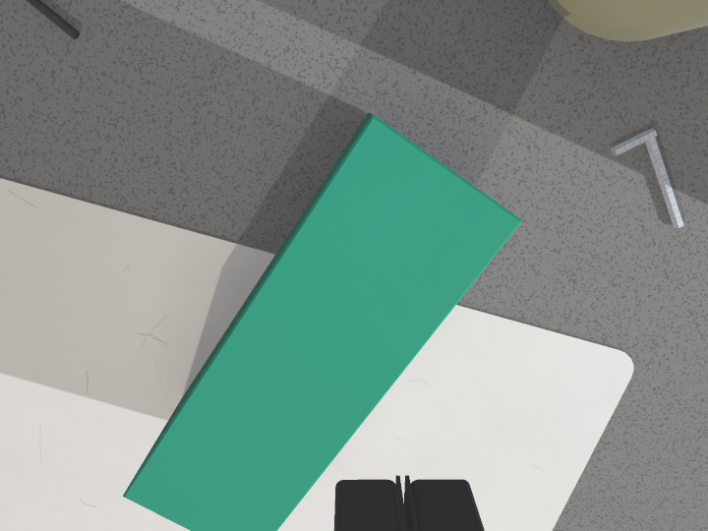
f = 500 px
distance left right from fingers to the hex key?
1: left by 12 centimetres 2: right by 12 centimetres
2
Please report the distance between the fingertips and the block.
1: 4 centimetres 2: 8 centimetres
2
If I want the jaws centered on the hex key vertically in the wrist view, how far up or down do I go?
1: down by 5 centimetres 2: up by 5 centimetres
2
In which lateral direction, left or right, does pixel (602, 345) sit relative to the gripper?
1: left 2: right
2
Give the two-axis move, ignoring depth, that centers the gripper on pixel (555, 244).
1: right by 8 centimetres; up by 2 centimetres 2: left by 8 centimetres; up by 2 centimetres
1
Operator check: pixel (612, 139) left or right of TCP?
1: left 2: right
2
How far does the arm still need to advance before the fingertips are even with the hex key?
1: 19 centimetres 2: 9 centimetres 3: 13 centimetres 4: 28 centimetres
3
